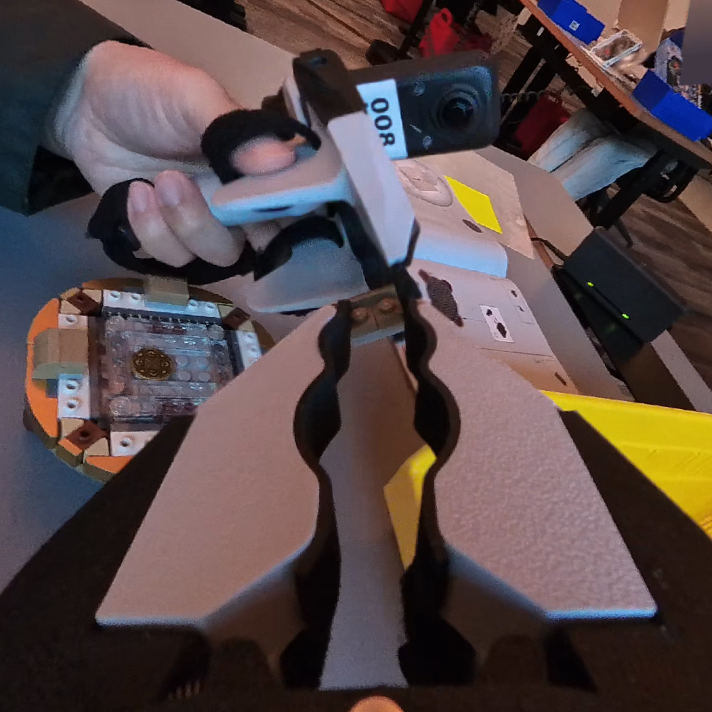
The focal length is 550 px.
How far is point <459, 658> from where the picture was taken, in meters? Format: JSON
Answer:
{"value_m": 0.234}
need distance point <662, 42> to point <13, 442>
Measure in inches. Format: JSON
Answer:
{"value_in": 104.3}
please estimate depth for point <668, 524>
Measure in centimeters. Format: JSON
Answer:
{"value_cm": 7.3}
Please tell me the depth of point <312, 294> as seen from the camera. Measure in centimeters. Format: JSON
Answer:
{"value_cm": 20.0}
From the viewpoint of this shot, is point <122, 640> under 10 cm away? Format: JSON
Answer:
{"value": true}
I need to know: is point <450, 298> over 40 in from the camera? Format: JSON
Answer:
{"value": false}
